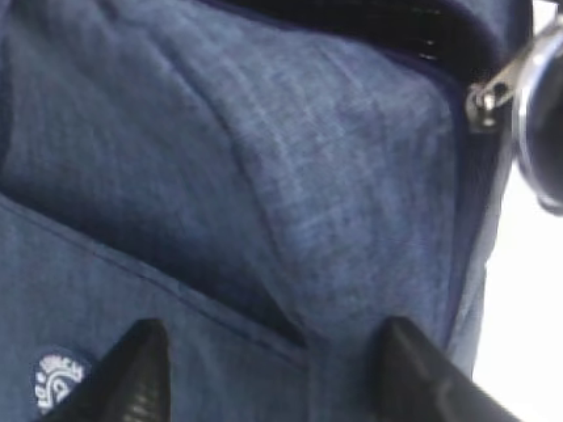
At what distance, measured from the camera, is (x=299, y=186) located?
0.097 m

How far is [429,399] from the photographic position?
9.2 centimetres

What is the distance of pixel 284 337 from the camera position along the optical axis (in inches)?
4.45

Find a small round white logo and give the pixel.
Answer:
[62,382]

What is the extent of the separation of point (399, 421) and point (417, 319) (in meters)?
0.023

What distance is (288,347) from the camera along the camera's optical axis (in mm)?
113

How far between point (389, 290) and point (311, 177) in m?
0.027

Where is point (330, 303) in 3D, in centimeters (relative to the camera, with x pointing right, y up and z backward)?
(0.8, -1.5, -10.4)

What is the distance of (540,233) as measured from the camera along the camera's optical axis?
13.44 inches

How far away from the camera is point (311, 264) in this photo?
0.329ft

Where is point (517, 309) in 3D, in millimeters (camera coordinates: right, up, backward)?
(109, -46, -307)

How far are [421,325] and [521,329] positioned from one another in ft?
0.647

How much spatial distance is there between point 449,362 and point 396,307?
1.6 centimetres

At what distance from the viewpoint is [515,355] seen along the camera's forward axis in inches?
11.40

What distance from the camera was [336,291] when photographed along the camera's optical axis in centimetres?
10.4
